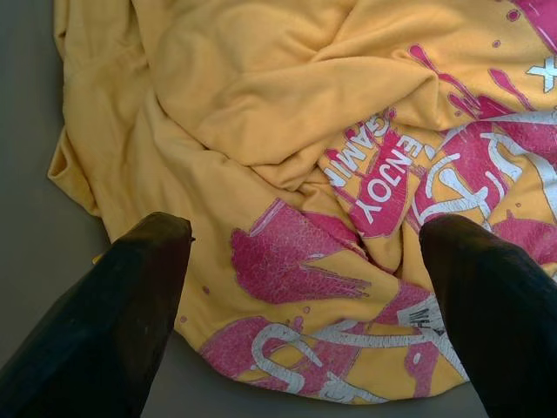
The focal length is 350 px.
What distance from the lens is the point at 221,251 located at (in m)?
0.136

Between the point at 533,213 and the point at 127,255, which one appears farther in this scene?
the point at 533,213

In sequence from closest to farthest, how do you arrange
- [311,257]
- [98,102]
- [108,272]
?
[108,272], [311,257], [98,102]

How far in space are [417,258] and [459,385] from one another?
64mm

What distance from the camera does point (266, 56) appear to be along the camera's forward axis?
136 millimetres

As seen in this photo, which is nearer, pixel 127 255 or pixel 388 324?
pixel 127 255

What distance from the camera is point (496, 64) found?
12.8 cm

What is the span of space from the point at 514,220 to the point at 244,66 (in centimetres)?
13.3

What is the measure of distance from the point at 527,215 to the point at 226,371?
5.68 inches

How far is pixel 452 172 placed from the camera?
15.2cm

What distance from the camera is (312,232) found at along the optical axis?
0.129 meters

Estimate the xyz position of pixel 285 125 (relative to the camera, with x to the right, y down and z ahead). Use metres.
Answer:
(0.002, -0.030, 0.134)

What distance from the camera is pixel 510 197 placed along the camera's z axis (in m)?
0.154

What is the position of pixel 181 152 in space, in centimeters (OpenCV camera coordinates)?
(-3.9, -2.1, 14.2)

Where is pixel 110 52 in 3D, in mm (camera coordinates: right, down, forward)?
(-77, -69, 162)

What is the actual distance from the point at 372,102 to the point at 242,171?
2.20 inches

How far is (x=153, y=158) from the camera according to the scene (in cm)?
15.2

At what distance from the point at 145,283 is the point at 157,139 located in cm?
9.3

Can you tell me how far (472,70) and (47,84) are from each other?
178mm

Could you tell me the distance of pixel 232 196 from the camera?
0.132 meters

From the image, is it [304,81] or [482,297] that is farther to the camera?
[304,81]

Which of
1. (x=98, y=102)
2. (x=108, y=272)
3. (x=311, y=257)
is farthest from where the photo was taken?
(x=98, y=102)

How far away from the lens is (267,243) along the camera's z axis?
0.129 metres
